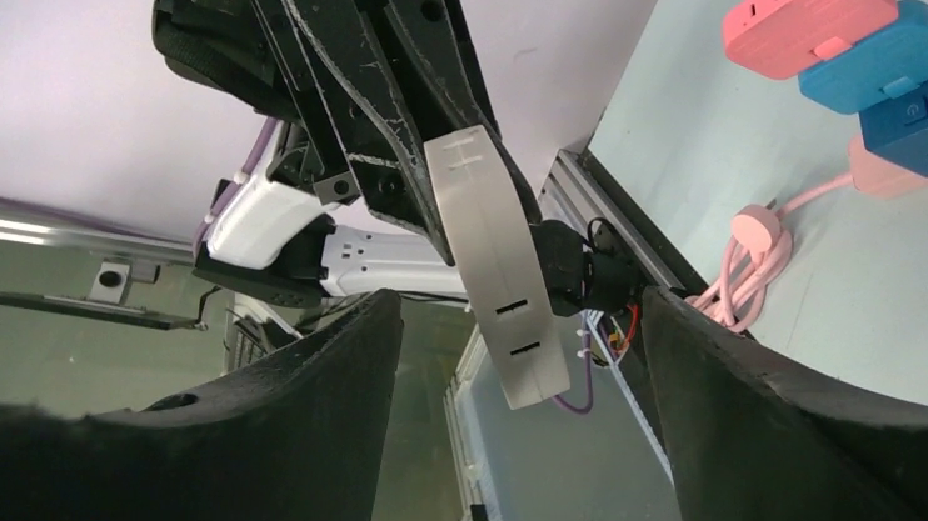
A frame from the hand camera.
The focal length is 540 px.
Input: In which direction, right or left, would the pale lilac power strip travel across the frame if it were taken away from the middle?
Output: right
Input: If the gripper visits the pale lilac power strip and then comes home, is the homeward part of the trip rightward as seen from the wrist camera?
Output: no
